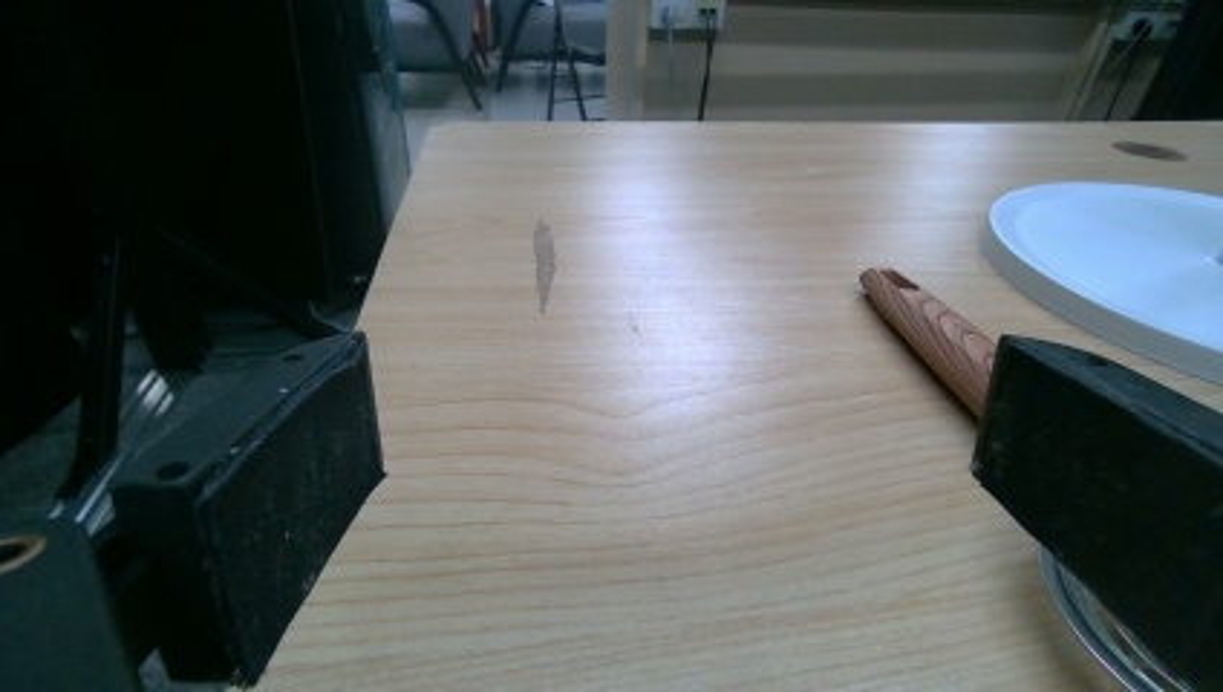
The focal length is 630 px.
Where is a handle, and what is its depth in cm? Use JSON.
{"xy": [950, 341], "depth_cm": 21.3}
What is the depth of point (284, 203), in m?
1.267
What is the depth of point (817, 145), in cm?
45.5
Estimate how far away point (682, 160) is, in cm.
41.5
